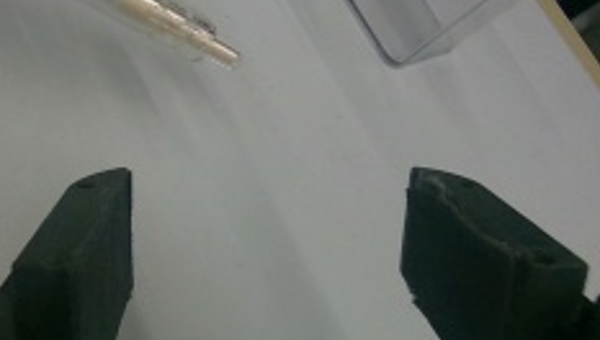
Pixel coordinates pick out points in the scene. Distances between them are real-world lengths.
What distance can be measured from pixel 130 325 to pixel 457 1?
0.167 meters

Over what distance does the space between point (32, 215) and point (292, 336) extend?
0.081m

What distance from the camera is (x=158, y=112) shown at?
169mm

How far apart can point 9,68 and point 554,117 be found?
28.0 cm

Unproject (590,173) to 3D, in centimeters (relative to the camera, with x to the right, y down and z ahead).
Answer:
(15.1, 0.2, 31.8)

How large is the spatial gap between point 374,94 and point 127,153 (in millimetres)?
118

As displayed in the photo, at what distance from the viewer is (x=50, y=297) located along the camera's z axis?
0.063 metres

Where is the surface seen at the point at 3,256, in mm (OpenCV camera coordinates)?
(-70, 20, 123)

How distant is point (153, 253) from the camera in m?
0.148

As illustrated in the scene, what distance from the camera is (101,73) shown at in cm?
16.2

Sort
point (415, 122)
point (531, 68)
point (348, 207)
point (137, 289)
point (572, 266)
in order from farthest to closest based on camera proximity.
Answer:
point (531, 68)
point (415, 122)
point (348, 207)
point (137, 289)
point (572, 266)

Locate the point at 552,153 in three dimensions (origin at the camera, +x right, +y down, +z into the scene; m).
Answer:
(0.126, -0.008, 0.304)

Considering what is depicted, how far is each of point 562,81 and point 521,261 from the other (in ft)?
1.007

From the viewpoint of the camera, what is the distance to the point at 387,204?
0.699 feet

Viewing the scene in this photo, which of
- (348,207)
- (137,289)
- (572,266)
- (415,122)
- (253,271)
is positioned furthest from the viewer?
(415,122)

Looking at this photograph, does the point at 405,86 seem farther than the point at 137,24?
Yes

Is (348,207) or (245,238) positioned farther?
(348,207)

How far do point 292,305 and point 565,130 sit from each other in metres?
0.221

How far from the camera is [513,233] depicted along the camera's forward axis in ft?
0.273

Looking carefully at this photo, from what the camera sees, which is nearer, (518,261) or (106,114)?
(518,261)

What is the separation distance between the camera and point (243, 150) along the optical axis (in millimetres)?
183

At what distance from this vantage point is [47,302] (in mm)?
63

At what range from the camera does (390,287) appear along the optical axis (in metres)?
0.196
